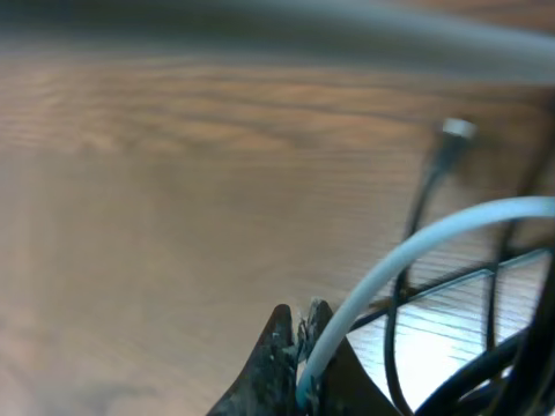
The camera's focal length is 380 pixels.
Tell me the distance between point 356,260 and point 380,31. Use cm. Approximately 12.1 centimetres.
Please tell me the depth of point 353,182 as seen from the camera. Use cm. Approximately 20.0 centimetres.
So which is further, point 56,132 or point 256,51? Point 56,132.
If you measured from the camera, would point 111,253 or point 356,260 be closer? Point 356,260.
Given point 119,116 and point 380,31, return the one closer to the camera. Point 380,31.
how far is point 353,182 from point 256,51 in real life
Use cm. Approximately 10.7 centimetres.
